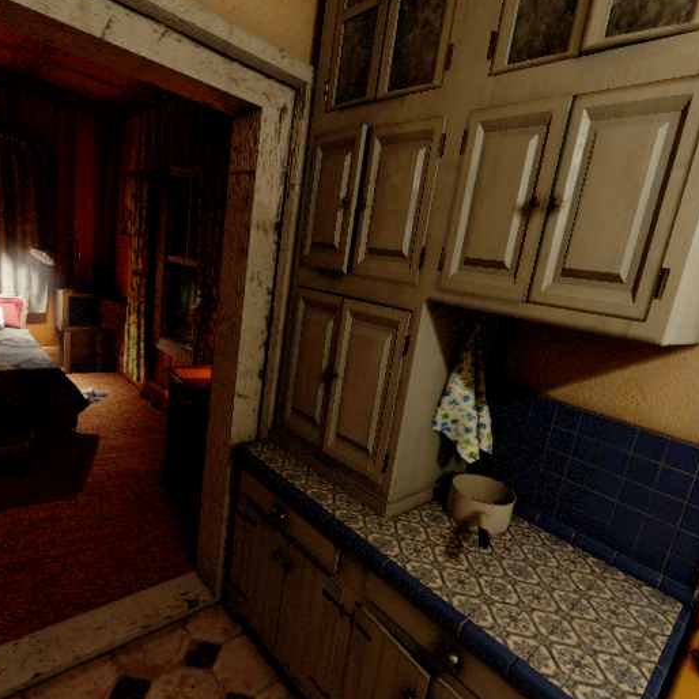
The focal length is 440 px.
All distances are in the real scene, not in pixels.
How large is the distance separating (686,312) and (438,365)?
0.68 metres

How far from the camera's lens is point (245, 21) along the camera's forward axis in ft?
4.95

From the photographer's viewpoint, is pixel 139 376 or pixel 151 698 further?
pixel 139 376

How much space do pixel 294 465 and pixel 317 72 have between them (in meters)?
1.50

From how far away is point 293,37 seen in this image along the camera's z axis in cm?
163

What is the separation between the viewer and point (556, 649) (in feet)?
3.25

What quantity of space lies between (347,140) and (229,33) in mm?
494

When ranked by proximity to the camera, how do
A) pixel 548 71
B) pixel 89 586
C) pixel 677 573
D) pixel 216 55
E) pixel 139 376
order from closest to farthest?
1. pixel 548 71
2. pixel 677 573
3. pixel 216 55
4. pixel 89 586
5. pixel 139 376

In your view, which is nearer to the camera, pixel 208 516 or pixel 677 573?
pixel 677 573

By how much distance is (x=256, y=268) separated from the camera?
1745 mm

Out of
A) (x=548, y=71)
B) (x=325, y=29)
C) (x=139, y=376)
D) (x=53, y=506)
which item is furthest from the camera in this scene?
(x=139, y=376)

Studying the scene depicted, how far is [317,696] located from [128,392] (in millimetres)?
3857

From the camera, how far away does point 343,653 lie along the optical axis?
1388mm

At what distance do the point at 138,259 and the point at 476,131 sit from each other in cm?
373

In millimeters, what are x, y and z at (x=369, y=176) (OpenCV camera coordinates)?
(67, -575, 1464)

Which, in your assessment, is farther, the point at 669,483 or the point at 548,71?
the point at 669,483

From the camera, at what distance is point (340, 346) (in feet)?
5.12

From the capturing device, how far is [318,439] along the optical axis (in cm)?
168

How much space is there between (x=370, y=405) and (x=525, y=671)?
2.65 ft

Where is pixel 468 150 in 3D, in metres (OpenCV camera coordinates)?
(0.32, -0.54, 1.19)

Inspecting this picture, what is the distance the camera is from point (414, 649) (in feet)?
3.85

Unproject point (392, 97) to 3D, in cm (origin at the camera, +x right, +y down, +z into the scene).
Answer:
(14, -79, 139)

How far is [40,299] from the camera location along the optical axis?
187 inches
